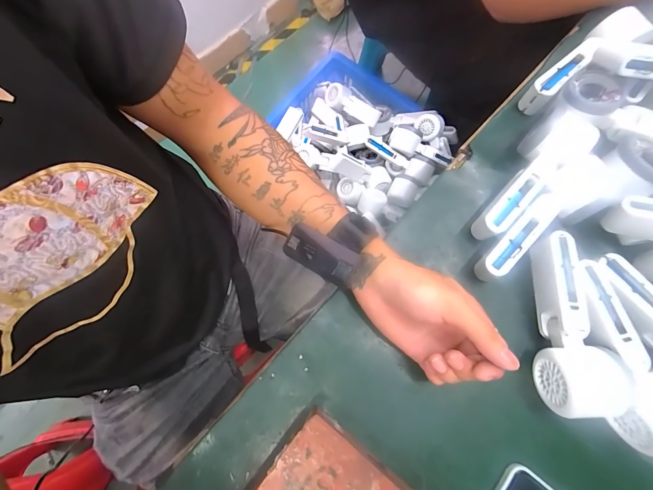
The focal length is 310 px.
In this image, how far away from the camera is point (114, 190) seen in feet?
0.729

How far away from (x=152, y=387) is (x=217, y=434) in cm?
18.2

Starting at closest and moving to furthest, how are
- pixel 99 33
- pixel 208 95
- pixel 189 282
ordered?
1. pixel 99 33
2. pixel 208 95
3. pixel 189 282

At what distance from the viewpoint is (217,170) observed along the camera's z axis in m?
0.319

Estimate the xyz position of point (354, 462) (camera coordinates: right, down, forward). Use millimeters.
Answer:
(23, 178, 255)

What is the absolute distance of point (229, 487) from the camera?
0.282 metres

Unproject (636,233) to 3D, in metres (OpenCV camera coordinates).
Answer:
(0.310, -0.012, 0.311)

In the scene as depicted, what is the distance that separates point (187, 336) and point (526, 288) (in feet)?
1.296

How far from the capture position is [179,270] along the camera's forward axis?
1.112 feet

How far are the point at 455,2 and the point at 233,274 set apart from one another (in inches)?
23.00

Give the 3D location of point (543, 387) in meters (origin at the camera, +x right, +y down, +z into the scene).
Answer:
(0.204, 0.133, 0.292)

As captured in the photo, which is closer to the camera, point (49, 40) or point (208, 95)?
point (49, 40)

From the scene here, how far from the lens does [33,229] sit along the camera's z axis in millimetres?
180

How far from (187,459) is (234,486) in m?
0.050

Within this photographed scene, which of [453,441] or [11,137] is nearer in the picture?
[11,137]

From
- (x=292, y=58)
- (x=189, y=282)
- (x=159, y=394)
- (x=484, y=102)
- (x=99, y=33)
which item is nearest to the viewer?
(x=99, y=33)

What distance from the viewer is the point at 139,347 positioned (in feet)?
1.073

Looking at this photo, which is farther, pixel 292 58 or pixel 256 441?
pixel 292 58

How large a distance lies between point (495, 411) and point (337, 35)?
1.371 metres

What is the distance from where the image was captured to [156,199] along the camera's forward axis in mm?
259

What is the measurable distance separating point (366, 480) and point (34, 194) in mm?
304

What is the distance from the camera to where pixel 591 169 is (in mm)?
318

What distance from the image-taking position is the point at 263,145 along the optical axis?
12.10 inches
